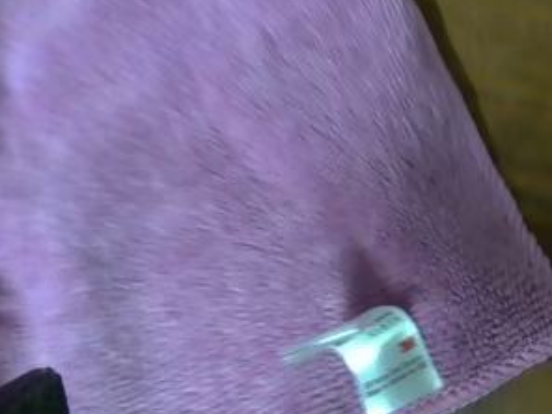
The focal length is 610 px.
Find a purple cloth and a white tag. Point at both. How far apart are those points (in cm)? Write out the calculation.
Purple cloth: at (125, 161), depth ≈ 16.9 cm
White tag: at (377, 344), depth ≈ 14.0 cm
Gap in the image plane ≈ 8.2 cm
Depth gap = 16.9 - 14.0 = 2.9 cm
Distance = √(gap in the image plane² + depth gap²) = √(8.2² + 2.9²) = 8.7 cm
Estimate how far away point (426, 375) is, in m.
0.14
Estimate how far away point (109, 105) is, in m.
0.17
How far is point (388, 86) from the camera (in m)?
0.15
